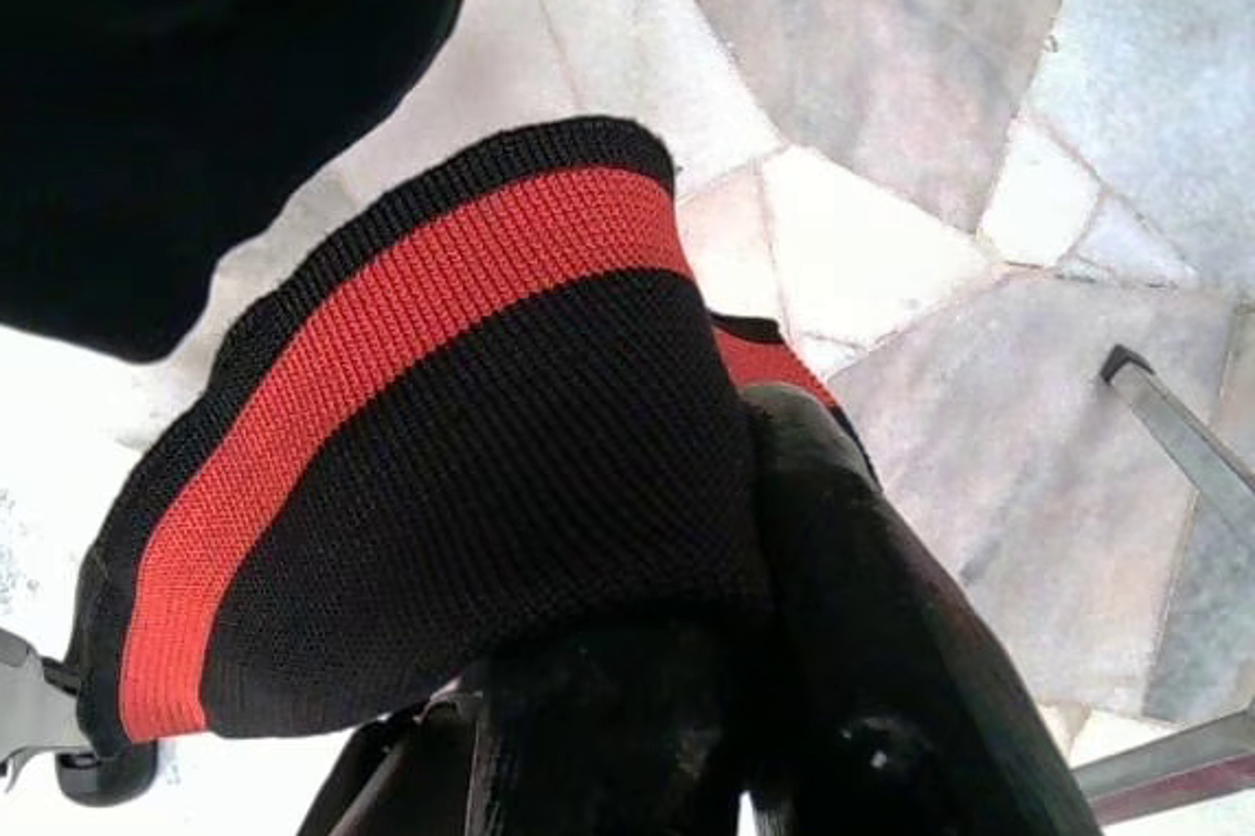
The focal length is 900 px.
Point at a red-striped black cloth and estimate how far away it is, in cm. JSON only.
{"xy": [461, 444], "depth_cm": 6.3}
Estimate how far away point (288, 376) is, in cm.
7.1
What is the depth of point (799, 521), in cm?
6.3
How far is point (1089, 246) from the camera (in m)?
0.700
